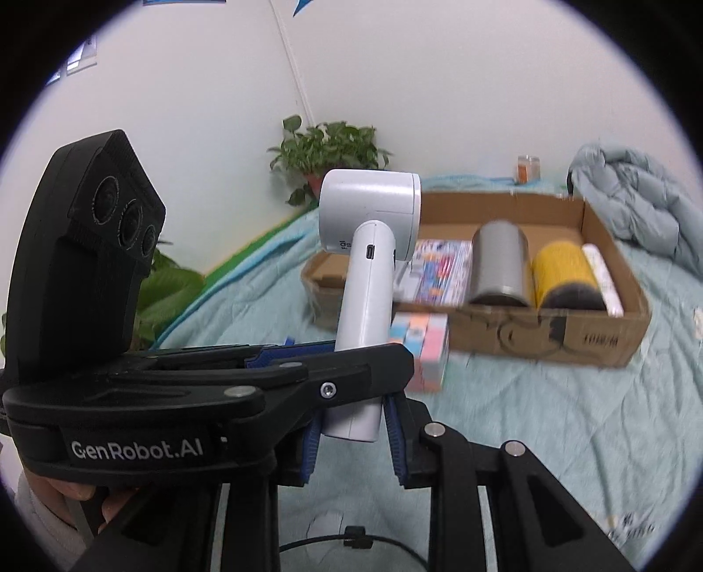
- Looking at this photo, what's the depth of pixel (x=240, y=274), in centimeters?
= 56.7
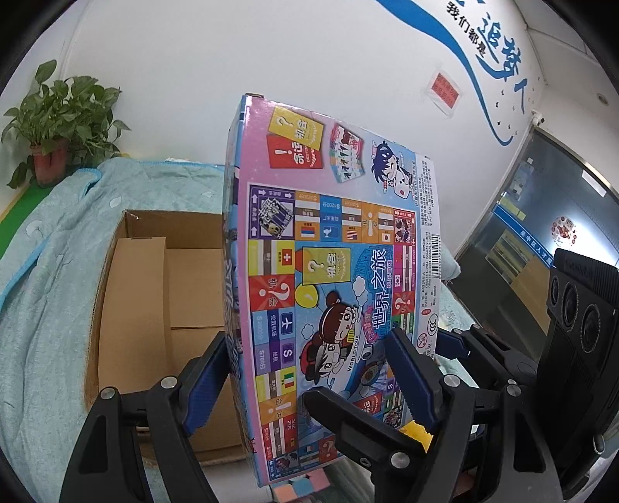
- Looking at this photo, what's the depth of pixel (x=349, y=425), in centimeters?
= 8.6
